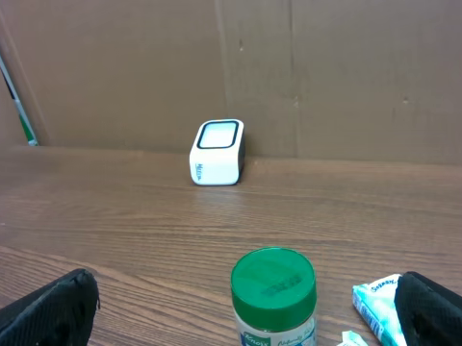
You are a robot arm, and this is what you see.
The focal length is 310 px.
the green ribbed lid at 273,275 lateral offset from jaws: 1.9 cm to the right
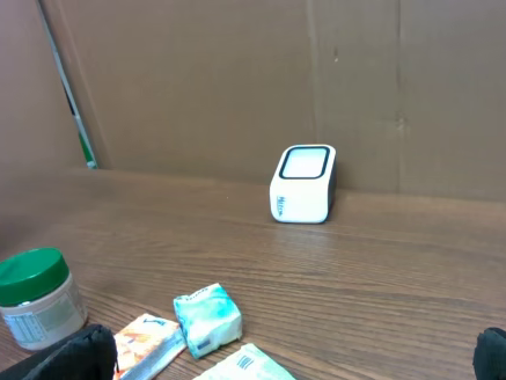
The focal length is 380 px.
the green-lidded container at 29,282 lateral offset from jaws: 25.1 cm to the left
